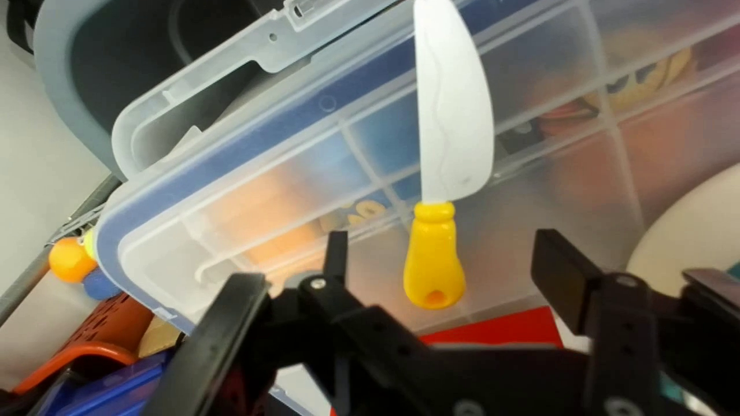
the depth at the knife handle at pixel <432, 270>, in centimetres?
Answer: Close to 16.6cm.
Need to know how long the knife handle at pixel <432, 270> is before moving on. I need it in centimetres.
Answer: I'd guess 4.2cm.
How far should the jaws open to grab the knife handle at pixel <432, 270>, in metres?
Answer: 0.020m wide.
